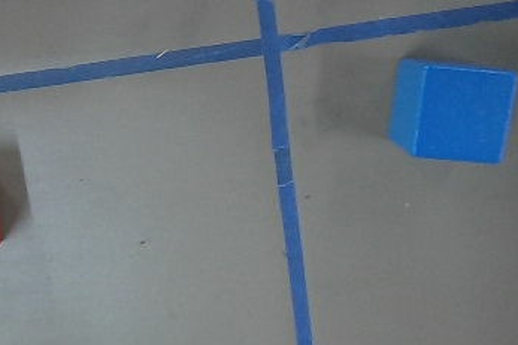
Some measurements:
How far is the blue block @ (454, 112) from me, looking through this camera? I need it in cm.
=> around 36.4 centimetres
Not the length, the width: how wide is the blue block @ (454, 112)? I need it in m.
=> around 0.066 metres
